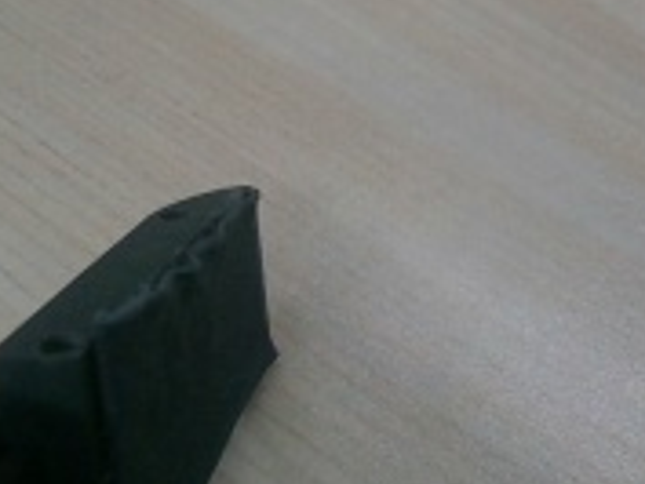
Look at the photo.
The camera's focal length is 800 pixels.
Query: Check: the point at (173, 89) nearer than 26 centimeters to camera? Reply YES or NO.
Result: YES
Query: Tell me the distance from the viewpoint to the point at (300, 394). Use a full sentence.
Result: Looking through the camera, the point at (300, 394) is about 11 centimeters away.
Query: What depth does the camera see the point at (213, 423) at? Use a full sentence.
Result: As far as I can tell, the point at (213, 423) is 8 centimeters from the camera.
Query: What distance separates the point at (377, 125) from the camera? Use a full sentence.
Result: The camera is separated from the point at (377, 125) by 12 centimeters.
